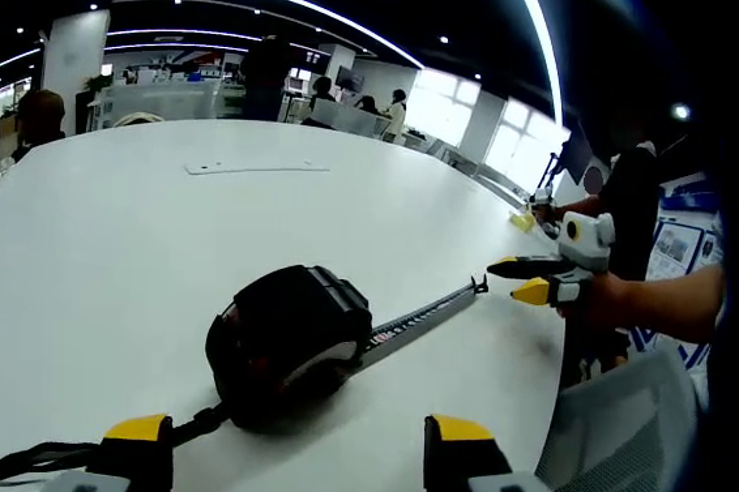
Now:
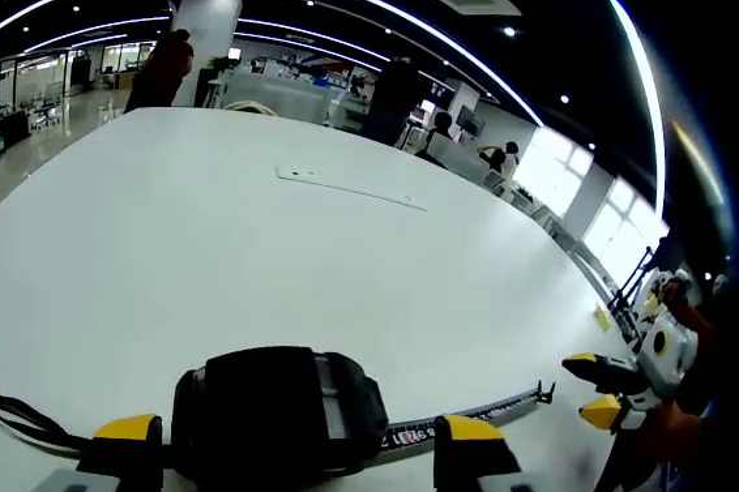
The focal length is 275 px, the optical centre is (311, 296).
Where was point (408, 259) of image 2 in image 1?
[326, 213]
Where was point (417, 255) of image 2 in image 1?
[332, 208]
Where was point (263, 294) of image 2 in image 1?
[222, 270]
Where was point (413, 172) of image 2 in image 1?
[306, 140]
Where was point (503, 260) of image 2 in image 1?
[408, 195]
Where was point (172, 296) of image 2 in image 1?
[148, 295]
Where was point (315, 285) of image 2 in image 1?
[260, 251]
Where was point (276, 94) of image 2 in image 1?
[156, 100]
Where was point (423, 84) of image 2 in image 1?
[297, 55]
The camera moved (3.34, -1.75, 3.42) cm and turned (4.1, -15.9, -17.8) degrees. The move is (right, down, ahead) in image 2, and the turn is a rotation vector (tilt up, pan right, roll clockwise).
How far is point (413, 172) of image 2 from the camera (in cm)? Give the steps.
In image 1: (306, 140)
Lens distortion: too large to triangulate
Depth ≈ 71.5 cm
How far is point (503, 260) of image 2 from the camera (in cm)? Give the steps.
In image 1: (408, 195)
Lens distortion: too large to triangulate
Depth ≈ 46.3 cm
